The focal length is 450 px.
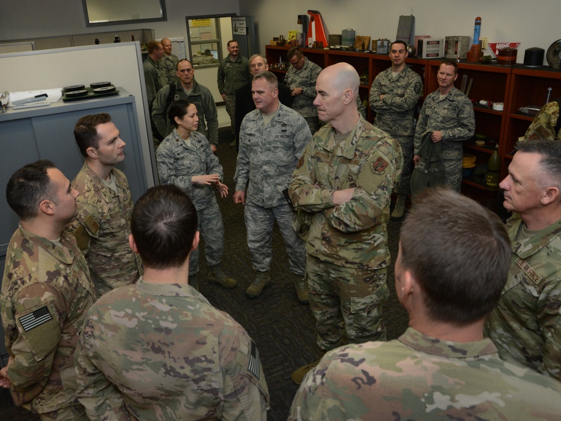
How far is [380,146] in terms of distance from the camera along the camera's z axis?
217cm

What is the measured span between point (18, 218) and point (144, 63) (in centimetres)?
475

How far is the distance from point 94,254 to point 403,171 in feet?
11.4

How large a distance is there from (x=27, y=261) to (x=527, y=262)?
1782 millimetres

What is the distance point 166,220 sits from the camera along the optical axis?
1.30m

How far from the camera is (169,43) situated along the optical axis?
7.32m

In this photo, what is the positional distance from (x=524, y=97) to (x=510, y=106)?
0.66 feet

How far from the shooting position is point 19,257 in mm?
1702

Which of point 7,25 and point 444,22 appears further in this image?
point 7,25

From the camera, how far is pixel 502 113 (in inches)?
161

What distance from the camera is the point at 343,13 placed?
20.9 ft

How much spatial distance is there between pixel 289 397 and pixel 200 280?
157 cm

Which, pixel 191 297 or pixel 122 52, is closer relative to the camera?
pixel 191 297

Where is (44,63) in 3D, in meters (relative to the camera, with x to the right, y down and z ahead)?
(-1.54, -0.96, 2.97)

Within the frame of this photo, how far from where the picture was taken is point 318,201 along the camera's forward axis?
220cm

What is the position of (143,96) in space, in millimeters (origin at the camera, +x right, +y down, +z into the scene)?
(-989, -821, 3272)

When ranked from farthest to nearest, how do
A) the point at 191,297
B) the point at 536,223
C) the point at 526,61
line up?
the point at 526,61 → the point at 536,223 → the point at 191,297

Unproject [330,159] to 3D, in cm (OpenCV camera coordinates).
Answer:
(26, -26, 230)

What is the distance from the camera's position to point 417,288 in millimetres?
972

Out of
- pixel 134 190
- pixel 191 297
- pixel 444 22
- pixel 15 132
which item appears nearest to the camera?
pixel 191 297

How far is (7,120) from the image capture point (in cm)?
248

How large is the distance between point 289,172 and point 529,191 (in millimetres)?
2007

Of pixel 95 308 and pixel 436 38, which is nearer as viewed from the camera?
pixel 95 308
